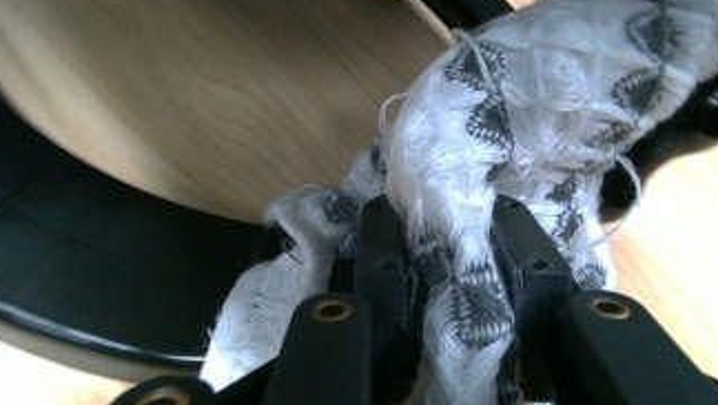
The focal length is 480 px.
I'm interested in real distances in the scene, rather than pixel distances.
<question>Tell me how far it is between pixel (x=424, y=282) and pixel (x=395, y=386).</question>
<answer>0.017 meters</answer>
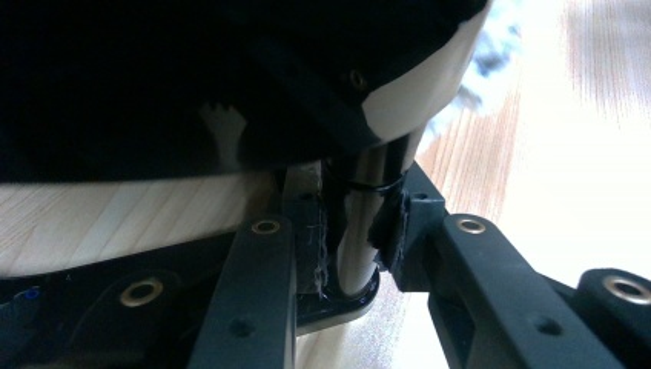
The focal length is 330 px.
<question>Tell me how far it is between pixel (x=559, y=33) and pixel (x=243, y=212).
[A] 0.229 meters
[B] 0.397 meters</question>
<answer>A</answer>
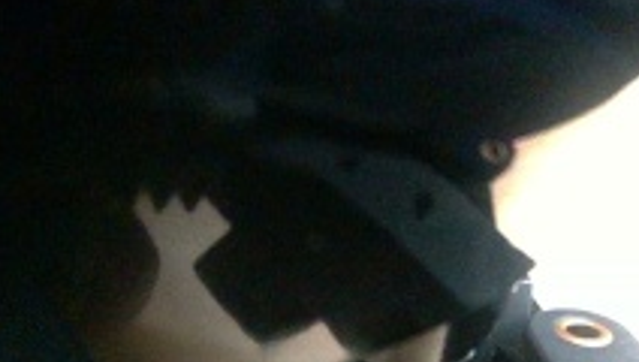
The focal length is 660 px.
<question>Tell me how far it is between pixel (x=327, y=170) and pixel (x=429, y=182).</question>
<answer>0.010 meters</answer>
